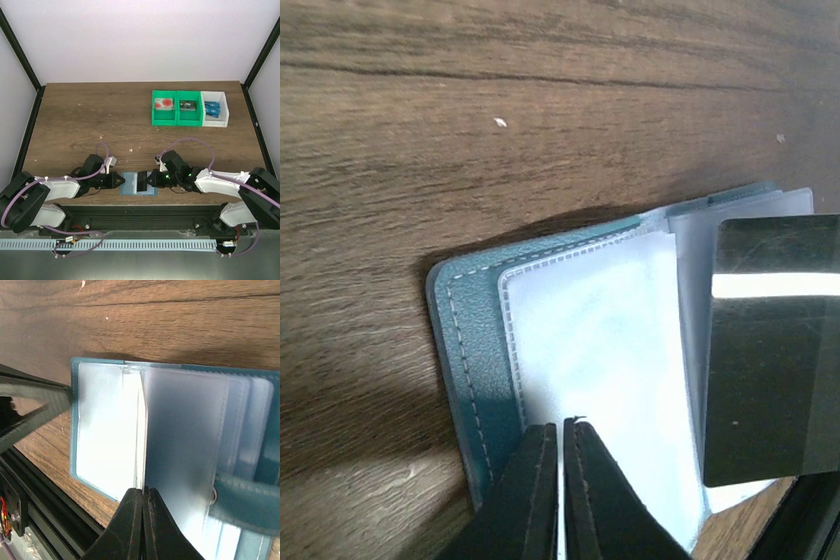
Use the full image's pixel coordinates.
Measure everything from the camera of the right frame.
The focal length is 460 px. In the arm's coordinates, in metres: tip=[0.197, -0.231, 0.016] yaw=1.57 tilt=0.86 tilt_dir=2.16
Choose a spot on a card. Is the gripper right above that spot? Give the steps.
Card: at (786, 351)
Spot straight below the gripper: (549, 446)
Error right in the picture ~ 0.075 m
Error up in the picture ~ 0.014 m
Picture right, in the arm's axes = (cos(yaw), sin(yaw)) = (cos(1.57), sin(1.57)) = (0.001, 1.000)
Picture up, in the arm's axes = (-sin(yaw), cos(yaw)) = (-1.000, 0.001)
Move = error right * picture right + error up * picture up = 0.075 * (0.001, 1.000) + 0.014 * (-1.000, 0.001) = (-0.014, 0.075) m
Goal = tip + move = (0.197, -0.231) + (-0.014, 0.075) = (0.183, -0.156) m
Distance to move = sqrt((-0.014)**2 + 0.075**2) = 0.076 m
Lined up (within 0.02 m)? 0.076 >= 0.02, so no
